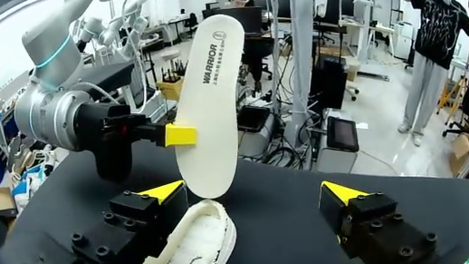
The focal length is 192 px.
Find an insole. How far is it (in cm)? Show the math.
Position in the image: (209, 117)
Endpoints: (178, 104), (235, 107)
Span in pixels = √((235 − 178)² + (107 − 104)²) = 57 px
Physical span ≈ 7.3 cm
Depth = focal length × physical span / span in pixels = 192 × 7.3 / 57 = 24.6 cm
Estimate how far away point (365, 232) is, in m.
0.048
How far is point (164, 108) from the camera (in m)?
1.837
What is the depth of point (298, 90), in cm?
104.5
